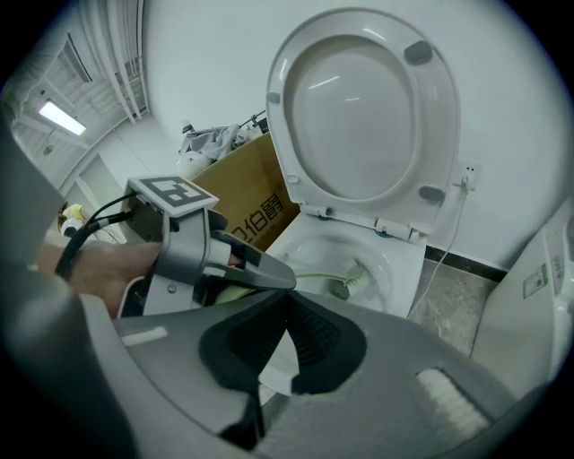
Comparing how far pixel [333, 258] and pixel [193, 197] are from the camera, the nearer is pixel [193, 197].
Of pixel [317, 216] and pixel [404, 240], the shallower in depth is pixel [404, 240].
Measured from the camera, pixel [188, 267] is 72 millimeters away.
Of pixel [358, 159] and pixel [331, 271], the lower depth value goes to pixel [358, 159].
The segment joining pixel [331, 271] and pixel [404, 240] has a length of 253 millimeters.
